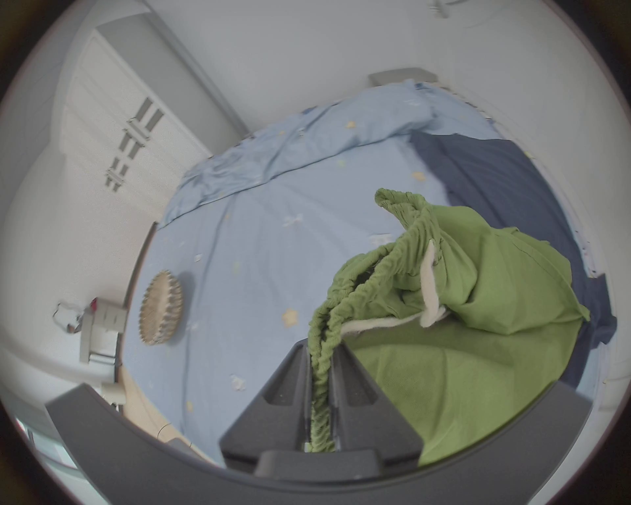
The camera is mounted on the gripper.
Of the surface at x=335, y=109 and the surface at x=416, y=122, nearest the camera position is the surface at x=416, y=122.
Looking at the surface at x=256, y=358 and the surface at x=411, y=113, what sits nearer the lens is the surface at x=256, y=358.
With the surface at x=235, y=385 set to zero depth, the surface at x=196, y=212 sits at 435 millimeters.
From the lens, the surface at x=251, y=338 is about 335 millimeters away.
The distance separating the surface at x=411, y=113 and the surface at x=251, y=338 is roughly 749 millimeters.
